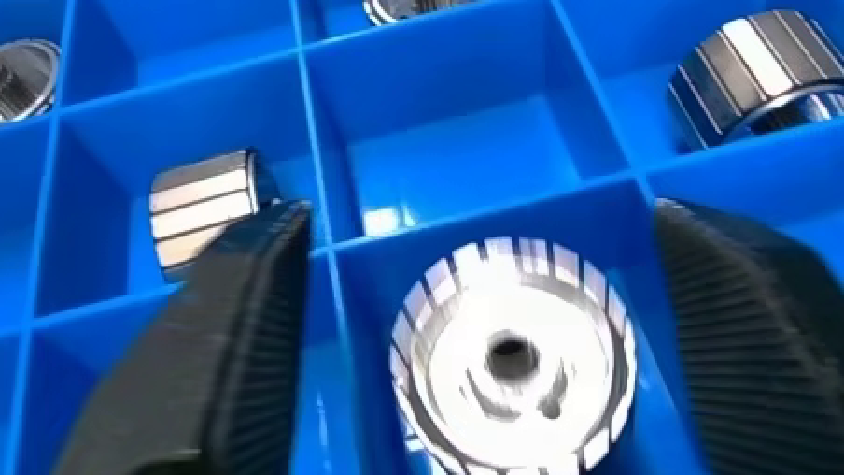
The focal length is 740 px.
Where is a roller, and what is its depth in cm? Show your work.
Pixel: (514, 365)
Edges: (391, 367), (635, 367)
Span in pixels = 635 - 391 = 244 px
Actual span: about 3.9 cm
Depth = focal length * actual span / span in pixels = 740 * 3.9 / 244 = 11.8 cm
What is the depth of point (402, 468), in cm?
13.3
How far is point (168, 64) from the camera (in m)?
0.200
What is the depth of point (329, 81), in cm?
16.6
